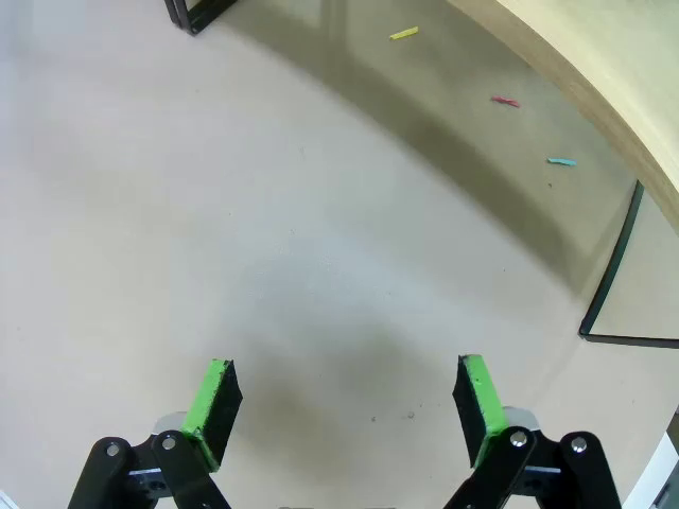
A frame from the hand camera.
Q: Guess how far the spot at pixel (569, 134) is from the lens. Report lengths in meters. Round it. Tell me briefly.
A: I'd estimate 0.28 m.
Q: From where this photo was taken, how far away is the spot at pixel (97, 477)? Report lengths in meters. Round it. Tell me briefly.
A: Close to 0.07 m.
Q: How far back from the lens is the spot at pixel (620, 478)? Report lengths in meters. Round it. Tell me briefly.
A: Close to 0.27 m.
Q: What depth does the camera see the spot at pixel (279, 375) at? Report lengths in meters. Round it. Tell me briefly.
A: I'd estimate 0.24 m.
